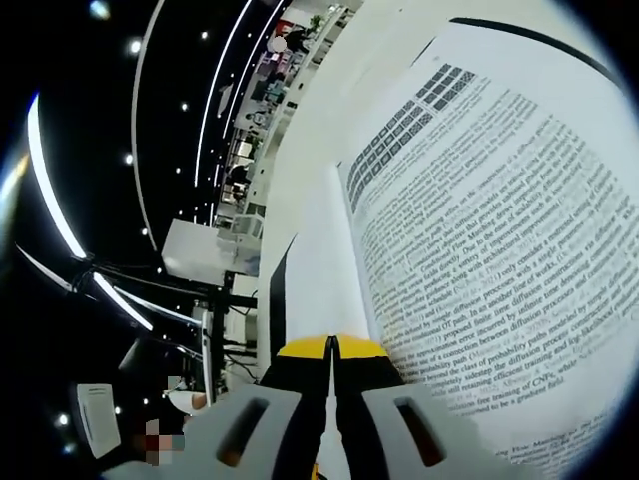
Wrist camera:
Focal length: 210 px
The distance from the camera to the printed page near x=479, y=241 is 0.06 m.
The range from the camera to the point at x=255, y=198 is 2.67 m.
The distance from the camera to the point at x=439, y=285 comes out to 0.07 m.
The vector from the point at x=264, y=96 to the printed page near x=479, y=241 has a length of 5.87 m.
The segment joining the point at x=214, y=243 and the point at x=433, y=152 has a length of 4.67 m.
